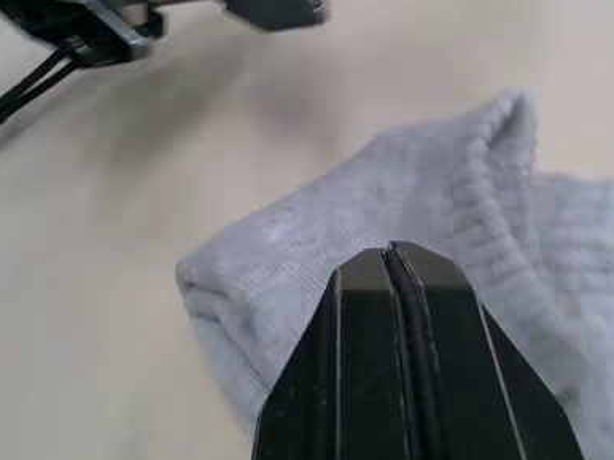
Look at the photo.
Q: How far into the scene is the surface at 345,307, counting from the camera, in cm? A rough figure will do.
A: 7
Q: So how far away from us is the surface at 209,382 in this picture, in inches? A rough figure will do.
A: 7
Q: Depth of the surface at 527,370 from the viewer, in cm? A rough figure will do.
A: 7
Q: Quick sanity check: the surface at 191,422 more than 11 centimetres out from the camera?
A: Yes
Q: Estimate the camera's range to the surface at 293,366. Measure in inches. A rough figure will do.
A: 3
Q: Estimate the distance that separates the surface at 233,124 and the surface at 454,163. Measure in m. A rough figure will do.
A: 0.14
